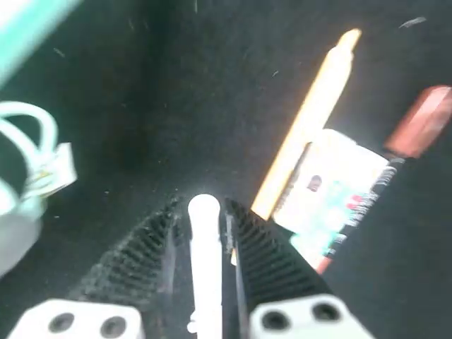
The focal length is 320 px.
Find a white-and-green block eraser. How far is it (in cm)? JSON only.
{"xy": [328, 191], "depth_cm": 20.5}
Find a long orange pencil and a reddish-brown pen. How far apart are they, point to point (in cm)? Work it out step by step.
Long orange pencil: pixel (311, 120), depth ≈ 19.7 cm
Reddish-brown pen: pixel (420, 116), depth ≈ 20.2 cm
Difference across the image ≈ 7.0 cm
Depth difference = 20.2 - 19.7 = 0.5 cm
Distance = sqrt(difference across the image^2 + depth difference^2) = sqrt(7.0^2 + 0.5^2) = 7.0 cm
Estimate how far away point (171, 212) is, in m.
0.120
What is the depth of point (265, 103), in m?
0.194
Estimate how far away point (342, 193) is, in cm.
20.6
